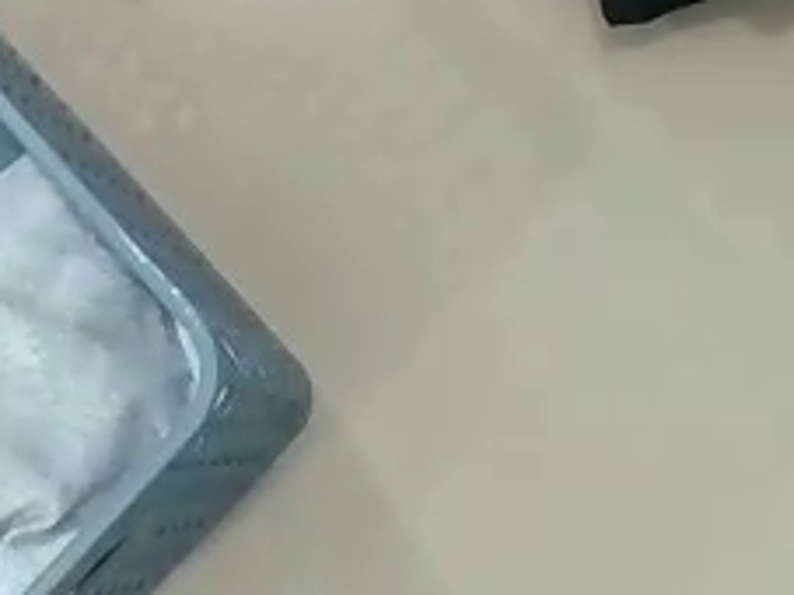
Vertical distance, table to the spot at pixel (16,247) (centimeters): 6
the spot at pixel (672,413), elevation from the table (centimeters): 0
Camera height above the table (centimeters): 44
